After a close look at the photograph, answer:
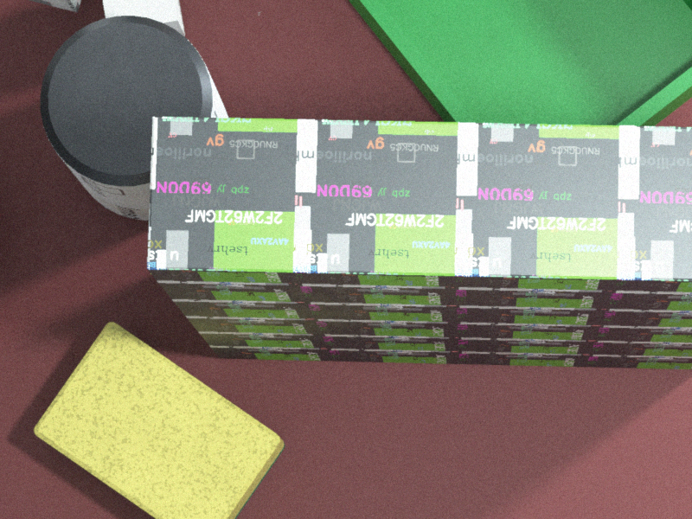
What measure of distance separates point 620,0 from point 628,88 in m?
0.041

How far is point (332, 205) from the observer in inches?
43.63

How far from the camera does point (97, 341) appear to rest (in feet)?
4.557

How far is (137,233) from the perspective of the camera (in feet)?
4.701

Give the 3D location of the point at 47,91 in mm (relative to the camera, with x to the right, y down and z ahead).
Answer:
(-127, -72, 1332)

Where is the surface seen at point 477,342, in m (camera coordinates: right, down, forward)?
(0.056, 0.035, 1.322)

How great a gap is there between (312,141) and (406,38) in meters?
0.296

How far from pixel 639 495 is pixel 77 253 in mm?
279

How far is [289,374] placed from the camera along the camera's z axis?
1.421m

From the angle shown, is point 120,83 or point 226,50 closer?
point 120,83

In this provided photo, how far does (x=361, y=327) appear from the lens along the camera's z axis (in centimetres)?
127.7

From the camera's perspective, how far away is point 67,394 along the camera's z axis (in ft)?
4.545

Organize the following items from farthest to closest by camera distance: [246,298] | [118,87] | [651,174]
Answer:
[118,87] → [246,298] → [651,174]

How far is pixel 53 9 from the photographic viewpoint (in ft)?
4.752

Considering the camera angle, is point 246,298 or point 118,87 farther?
point 118,87

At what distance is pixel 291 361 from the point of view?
1422 mm

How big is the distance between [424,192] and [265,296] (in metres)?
0.100
